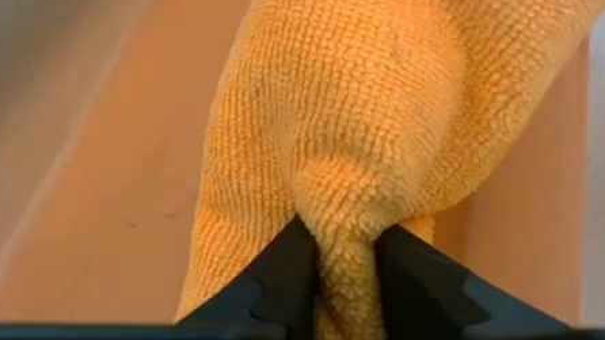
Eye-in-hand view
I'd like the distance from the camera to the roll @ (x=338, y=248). Maybe 91 mm.
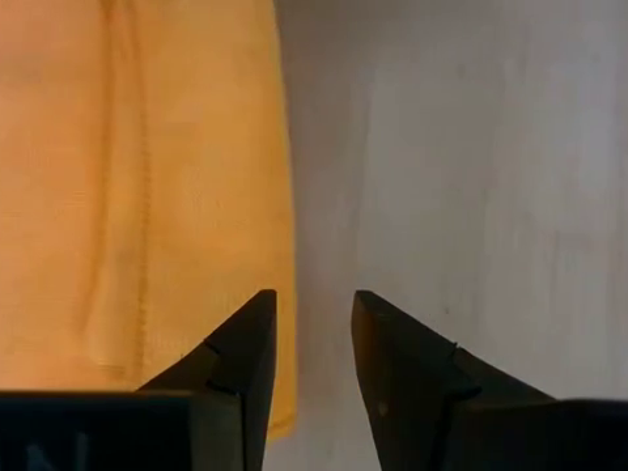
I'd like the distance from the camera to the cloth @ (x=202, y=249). Maybe 155 mm.
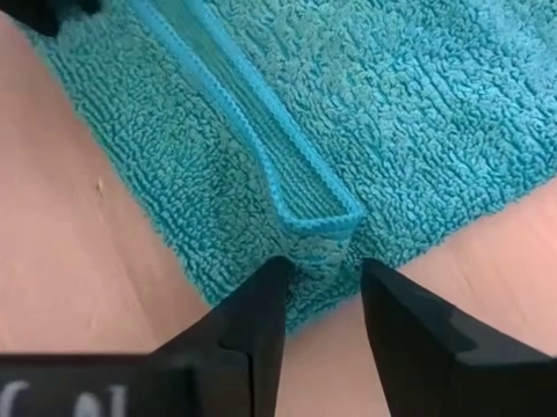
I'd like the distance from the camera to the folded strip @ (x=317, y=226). Maybe 115 mm.
